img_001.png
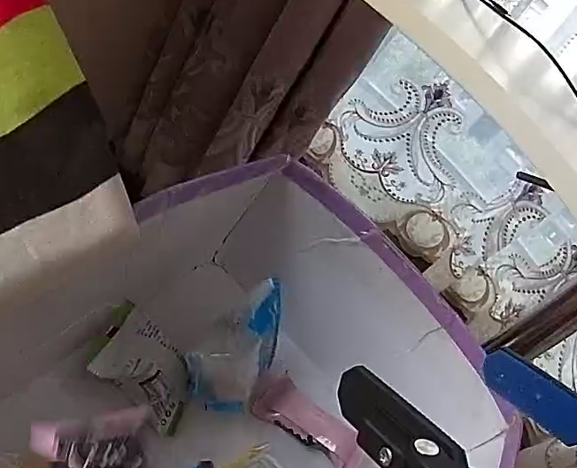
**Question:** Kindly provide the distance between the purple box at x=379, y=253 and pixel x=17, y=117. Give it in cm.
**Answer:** About 23.9cm, straight-line.

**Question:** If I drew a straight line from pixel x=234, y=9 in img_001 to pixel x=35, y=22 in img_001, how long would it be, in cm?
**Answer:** Just about 57.0cm.

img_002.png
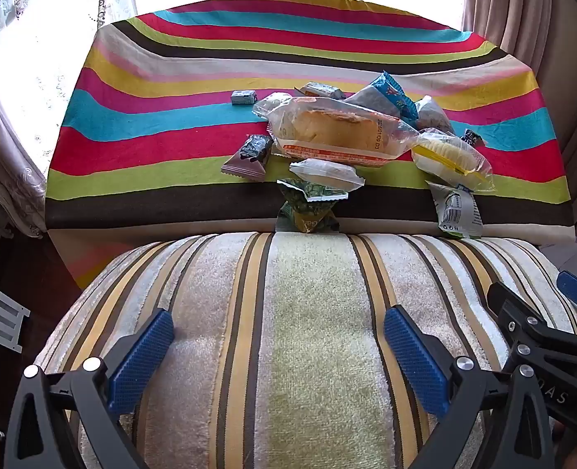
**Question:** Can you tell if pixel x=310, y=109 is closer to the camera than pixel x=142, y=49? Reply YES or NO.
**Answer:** YES

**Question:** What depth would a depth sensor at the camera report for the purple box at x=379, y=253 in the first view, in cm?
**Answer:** That's 36.4cm.

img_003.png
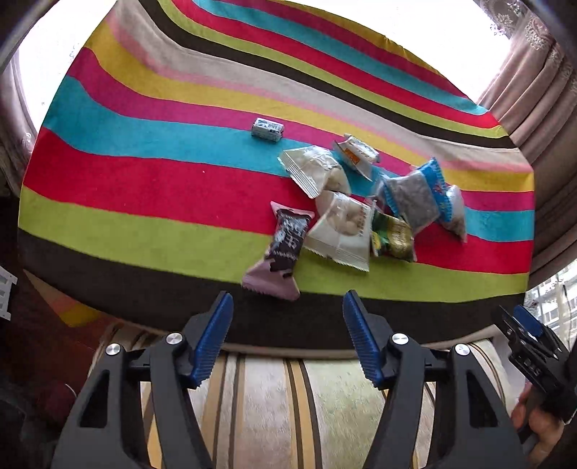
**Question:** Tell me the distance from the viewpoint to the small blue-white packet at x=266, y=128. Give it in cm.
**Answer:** I'd say 22.3cm.

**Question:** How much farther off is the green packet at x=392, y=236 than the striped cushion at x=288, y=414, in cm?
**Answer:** Estimated 9.8cm.

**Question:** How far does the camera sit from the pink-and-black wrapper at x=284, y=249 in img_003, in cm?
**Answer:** Estimated at 15.0cm.

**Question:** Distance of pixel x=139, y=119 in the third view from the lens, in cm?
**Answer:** 19.8cm, roughly.

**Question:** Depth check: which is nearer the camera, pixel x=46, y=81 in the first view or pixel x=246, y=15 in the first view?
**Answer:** The nearer one is pixel x=46, y=81 in the first view.

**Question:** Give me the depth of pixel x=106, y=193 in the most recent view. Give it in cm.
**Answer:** I'd say 15.5cm.

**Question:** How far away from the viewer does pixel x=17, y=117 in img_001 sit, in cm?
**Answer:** Around 21.4cm.

